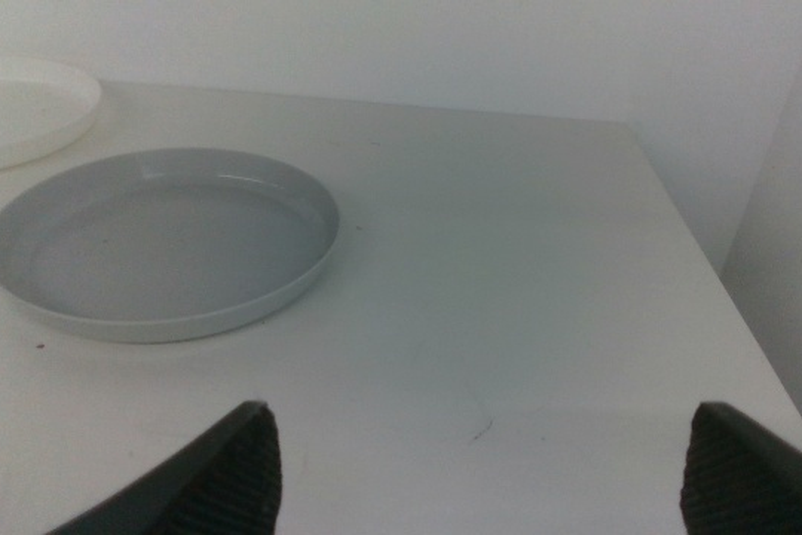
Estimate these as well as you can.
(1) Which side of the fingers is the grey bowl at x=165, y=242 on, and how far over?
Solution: 7.0 in left
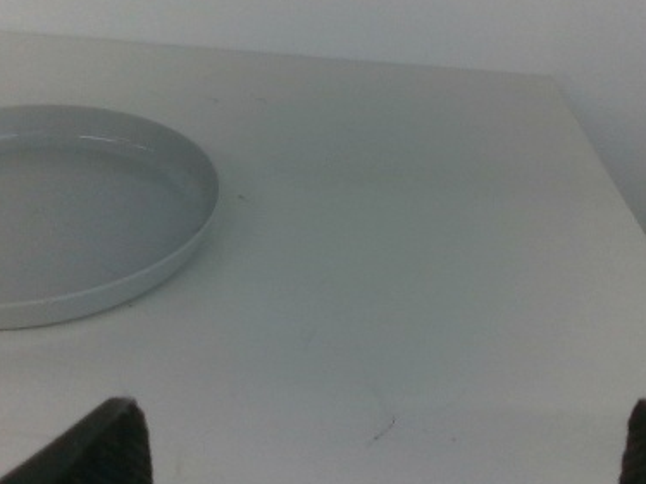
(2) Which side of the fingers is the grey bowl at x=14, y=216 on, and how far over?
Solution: 7.0 in left
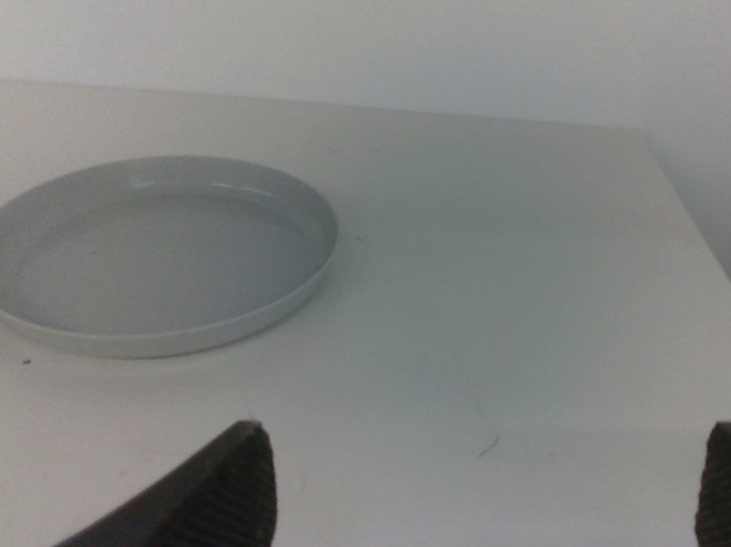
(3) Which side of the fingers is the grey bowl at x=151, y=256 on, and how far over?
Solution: 7.1 in left
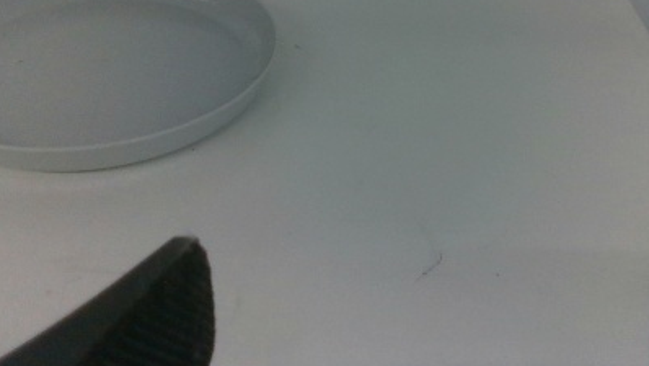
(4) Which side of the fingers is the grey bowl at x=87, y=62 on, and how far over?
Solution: 7.0 in left
